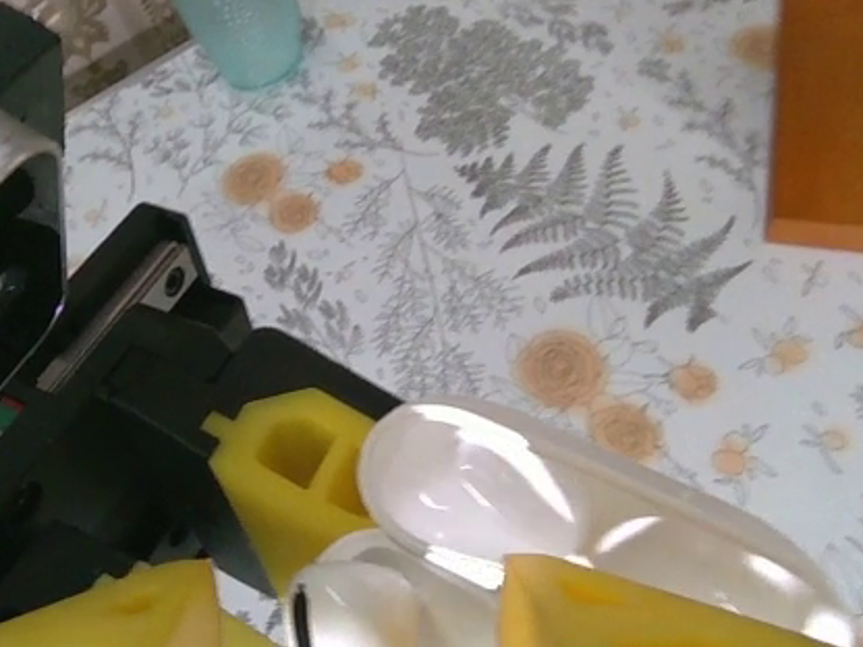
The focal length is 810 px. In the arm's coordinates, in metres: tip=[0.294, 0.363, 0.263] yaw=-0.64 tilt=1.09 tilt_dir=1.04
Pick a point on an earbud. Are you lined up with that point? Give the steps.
Earbud: at (349, 633)
Spot straight below the gripper: (360, 598)
Error right in the image ≈ -0.001 m
Error up in the image ≈ -0.005 m
Image right, in the arm's axes = (cos(yaw), sin(yaw)) = (cos(-0.64), sin(-0.64)) = (0.802, -0.597)
Image up, in the arm's axes = (-sin(yaw), cos(yaw)) = (0.597, 0.802)
Move = error right · image right + error up · image up = -0.001 · (0.802, -0.597) + (-0.005) · (0.597, 0.802) = (-0.004, -0.003) m
Goal = tip + move = (0.294, 0.363) + (-0.004, -0.003) = (0.290, 0.360) m
Distance to move = √((-0.004)² + (-0.003)²) = 0.005 m
Lined up (within 0.02 m)? 0.005 < 0.02, so yes
